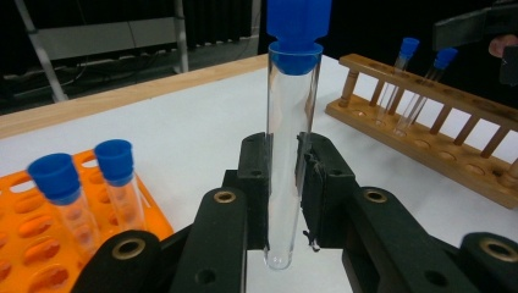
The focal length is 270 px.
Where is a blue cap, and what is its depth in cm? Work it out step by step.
Location: (113, 150)
Endpoints: (112, 139), (116, 185)
Size in pixels = sqrt((116 - 112)^2 + (185 - 139)^2) = 46 px
Physical size ≈ 2.3 cm
Depth = focal length * physical size / size in pixels = 270 * 2.3 / 46 = 13.5 cm
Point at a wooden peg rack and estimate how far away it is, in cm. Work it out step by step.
Location: (467, 164)
Endpoints: (415, 159), (450, 88)
Size in pixels = sqrt((450 - 415)^2 + (159 - 88)^2) = 79 px
Physical size ≈ 8.9 cm
Depth = focal length * physical size / size in pixels = 270 * 8.9 / 79 = 30.4 cm
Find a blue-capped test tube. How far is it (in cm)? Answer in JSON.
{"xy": [297, 18], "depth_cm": 5.7}
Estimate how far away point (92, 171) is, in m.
0.205
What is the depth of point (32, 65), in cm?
169.0
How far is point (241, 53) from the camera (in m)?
2.330
